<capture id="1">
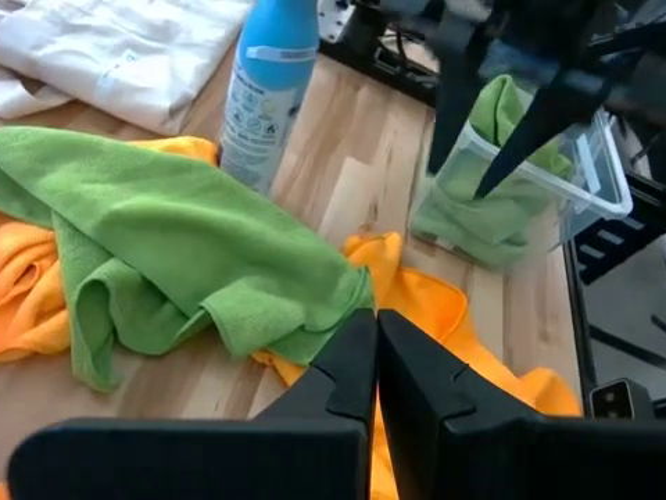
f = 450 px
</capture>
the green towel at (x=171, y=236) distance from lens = 34.6 cm.
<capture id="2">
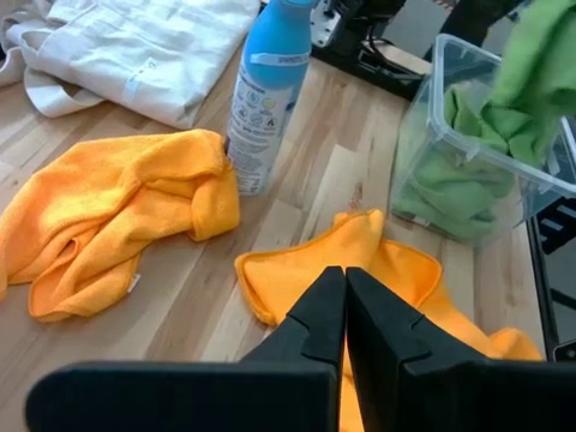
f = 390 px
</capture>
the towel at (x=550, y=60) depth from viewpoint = 36.1 cm.
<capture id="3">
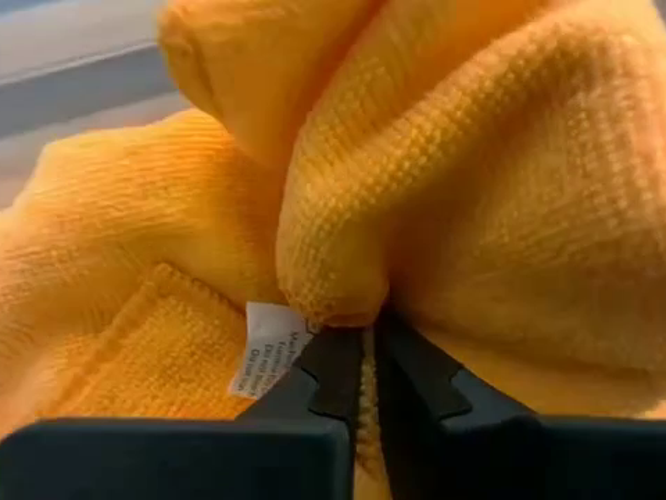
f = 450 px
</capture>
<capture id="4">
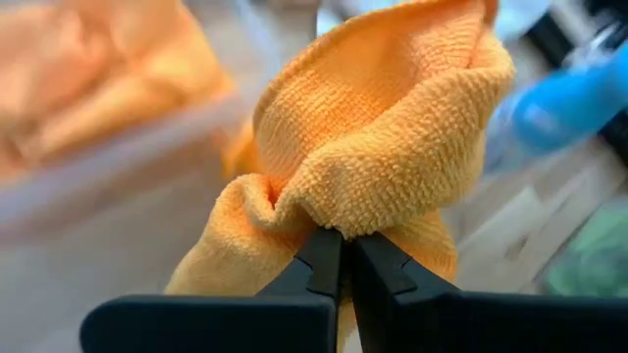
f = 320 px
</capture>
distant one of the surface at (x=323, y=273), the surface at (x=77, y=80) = The surface at (x=77, y=80).
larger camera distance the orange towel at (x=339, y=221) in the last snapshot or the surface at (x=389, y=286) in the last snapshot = The orange towel at (x=339, y=221) in the last snapshot.
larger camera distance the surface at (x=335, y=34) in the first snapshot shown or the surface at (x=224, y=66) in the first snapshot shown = The surface at (x=335, y=34) in the first snapshot shown.
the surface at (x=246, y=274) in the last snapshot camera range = 10.9 cm.
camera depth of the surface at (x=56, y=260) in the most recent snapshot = 27.2 cm.
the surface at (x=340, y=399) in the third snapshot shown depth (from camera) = 6.3 cm.
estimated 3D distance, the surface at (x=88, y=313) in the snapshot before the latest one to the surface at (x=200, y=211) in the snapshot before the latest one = 3.7 cm.
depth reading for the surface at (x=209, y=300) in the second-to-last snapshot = 10.8 cm.
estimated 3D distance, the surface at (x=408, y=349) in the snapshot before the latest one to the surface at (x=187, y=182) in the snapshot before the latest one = 6.5 cm.
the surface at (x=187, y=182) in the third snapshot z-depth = 10.7 cm.
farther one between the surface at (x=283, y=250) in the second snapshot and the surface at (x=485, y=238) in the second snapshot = The surface at (x=485, y=238) in the second snapshot.
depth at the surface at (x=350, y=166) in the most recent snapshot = 9.2 cm.
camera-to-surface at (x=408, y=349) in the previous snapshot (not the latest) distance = 8.0 cm.
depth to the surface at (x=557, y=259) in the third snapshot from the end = 194.0 cm.
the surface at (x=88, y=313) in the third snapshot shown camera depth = 10.7 cm.
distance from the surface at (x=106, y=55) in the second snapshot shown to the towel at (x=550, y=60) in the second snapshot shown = 47.3 cm.
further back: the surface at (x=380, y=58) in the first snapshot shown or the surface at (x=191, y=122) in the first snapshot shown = The surface at (x=380, y=58) in the first snapshot shown.
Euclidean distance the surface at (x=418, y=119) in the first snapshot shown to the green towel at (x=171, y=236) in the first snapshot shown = 44.7 cm.
